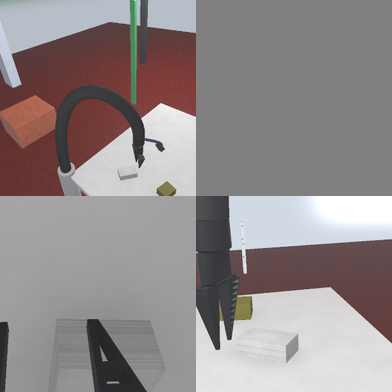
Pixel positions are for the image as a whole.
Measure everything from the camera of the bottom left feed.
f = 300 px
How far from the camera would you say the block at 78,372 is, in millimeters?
141 mm

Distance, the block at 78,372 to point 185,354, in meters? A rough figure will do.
0.08 m

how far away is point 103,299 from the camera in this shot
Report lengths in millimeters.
150 mm

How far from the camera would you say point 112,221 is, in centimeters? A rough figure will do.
12 cm

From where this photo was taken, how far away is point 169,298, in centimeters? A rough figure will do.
16 cm

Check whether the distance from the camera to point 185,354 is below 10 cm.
no

